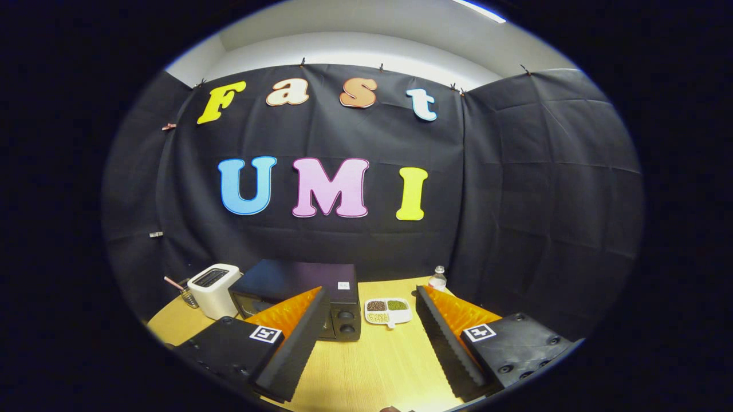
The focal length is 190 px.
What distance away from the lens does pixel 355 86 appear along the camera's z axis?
847mm

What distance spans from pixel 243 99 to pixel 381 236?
124.3 cm

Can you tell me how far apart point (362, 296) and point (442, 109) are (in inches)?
51.74

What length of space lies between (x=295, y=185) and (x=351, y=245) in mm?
440

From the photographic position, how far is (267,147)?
0.784 m

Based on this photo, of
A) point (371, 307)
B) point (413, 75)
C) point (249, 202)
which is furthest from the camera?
point (413, 75)

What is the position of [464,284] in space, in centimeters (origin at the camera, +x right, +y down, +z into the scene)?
(60.4, 53.3, 103.8)

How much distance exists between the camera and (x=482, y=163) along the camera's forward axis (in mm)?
1000

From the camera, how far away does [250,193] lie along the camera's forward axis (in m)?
0.786

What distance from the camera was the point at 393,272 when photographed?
100.6 cm

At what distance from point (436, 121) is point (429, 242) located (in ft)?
2.852

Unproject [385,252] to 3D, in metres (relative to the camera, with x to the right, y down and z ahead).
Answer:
(0.075, 0.236, 0.983)

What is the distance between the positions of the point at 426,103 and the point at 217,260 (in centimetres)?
165.5

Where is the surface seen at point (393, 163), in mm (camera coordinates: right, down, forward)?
(113, -301, 955)

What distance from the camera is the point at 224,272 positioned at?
430 millimetres

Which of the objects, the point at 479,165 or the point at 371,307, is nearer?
the point at 371,307

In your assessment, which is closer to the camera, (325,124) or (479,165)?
(325,124)

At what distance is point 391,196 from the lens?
967 mm

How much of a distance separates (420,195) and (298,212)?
64.9 cm

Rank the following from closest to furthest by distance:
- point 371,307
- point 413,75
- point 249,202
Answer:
point 371,307
point 249,202
point 413,75

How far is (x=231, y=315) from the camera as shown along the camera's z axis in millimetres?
390

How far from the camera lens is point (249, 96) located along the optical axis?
0.698m

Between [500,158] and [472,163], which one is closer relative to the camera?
[500,158]
